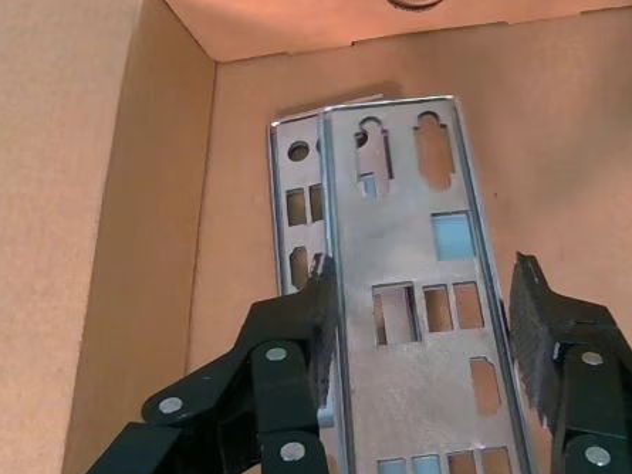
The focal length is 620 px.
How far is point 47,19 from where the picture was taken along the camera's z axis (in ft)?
0.681

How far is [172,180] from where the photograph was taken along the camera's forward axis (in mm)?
210

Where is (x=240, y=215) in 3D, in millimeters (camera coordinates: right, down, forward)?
(-25, -7, 220)

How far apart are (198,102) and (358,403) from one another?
0.424 ft

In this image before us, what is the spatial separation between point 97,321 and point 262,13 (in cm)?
11.5

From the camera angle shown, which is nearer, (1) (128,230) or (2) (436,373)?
(2) (436,373)

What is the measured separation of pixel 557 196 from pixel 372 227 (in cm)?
6.2

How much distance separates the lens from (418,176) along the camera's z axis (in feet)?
0.588

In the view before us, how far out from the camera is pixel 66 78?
0.196 meters

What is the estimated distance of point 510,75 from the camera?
8.14 inches

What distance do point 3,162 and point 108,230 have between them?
38mm

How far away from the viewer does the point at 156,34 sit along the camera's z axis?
210mm

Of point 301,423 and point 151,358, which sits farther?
point 151,358

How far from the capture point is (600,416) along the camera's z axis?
96 mm

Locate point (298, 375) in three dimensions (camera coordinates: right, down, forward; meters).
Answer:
(-0.003, 0.026, 0.115)

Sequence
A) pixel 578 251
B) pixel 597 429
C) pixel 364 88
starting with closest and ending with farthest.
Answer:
pixel 597 429 < pixel 578 251 < pixel 364 88

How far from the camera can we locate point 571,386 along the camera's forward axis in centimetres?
10.5

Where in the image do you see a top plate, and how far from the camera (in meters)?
(426, 284), 0.166 meters
